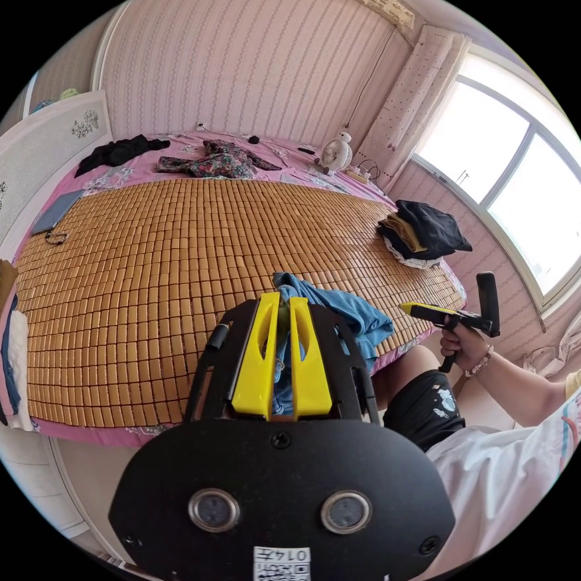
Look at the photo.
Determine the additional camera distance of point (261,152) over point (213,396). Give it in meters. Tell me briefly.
1.06 m farther.

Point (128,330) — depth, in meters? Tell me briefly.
It's roughly 0.30 m from the lens.

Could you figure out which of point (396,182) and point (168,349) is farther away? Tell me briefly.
Probably point (396,182).

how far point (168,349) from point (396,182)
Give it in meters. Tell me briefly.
Around 2.40 m, point to point.

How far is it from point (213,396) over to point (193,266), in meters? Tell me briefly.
About 0.45 m apart.

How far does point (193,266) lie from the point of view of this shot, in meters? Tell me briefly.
I'd estimate 0.44 m.

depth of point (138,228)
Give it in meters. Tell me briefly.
That's 0.45 m.

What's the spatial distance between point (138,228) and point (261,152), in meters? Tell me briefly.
It's about 1.08 m.

